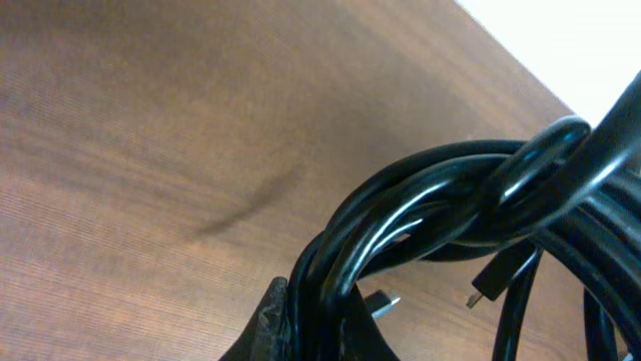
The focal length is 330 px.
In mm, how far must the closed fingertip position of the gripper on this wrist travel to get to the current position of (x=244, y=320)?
192

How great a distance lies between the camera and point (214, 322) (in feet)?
0.82

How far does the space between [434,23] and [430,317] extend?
36.7 cm

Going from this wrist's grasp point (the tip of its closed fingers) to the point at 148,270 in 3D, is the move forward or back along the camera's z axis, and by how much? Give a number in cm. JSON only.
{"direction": "forward", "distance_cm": 13.7}

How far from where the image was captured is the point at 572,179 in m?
0.07

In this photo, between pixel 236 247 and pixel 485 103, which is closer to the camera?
pixel 236 247

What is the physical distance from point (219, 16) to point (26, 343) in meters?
0.28

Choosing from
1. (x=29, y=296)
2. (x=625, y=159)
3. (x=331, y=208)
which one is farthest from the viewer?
(x=331, y=208)

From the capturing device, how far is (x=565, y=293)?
0.49 m

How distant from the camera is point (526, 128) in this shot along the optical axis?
19.81 inches

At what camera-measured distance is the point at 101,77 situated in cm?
23.5

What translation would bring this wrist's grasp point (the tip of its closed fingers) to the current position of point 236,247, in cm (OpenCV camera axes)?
(-6.8, 2.0, 17.0)

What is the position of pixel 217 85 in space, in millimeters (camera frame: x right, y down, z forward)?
(-88, -81, 276)

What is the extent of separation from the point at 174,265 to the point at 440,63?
0.39 m

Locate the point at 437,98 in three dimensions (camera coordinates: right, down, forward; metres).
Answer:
(0.147, -0.104, 0.410)

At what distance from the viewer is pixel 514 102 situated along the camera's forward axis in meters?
0.49

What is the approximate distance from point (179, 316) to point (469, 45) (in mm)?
483

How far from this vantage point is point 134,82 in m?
0.24

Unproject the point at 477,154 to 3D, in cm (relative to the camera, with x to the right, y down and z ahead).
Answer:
(4.2, -0.7, 8.8)

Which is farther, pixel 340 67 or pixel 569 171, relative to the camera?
pixel 340 67

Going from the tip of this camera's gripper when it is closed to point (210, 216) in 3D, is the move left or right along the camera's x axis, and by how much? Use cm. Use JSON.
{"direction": "left", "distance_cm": 8.7}

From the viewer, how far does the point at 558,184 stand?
71 mm

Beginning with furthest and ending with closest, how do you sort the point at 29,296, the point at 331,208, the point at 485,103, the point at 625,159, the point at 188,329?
the point at 485,103, the point at 331,208, the point at 188,329, the point at 29,296, the point at 625,159

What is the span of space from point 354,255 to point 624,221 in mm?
62

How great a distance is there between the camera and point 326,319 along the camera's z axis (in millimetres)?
80

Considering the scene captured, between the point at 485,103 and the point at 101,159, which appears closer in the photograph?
the point at 101,159
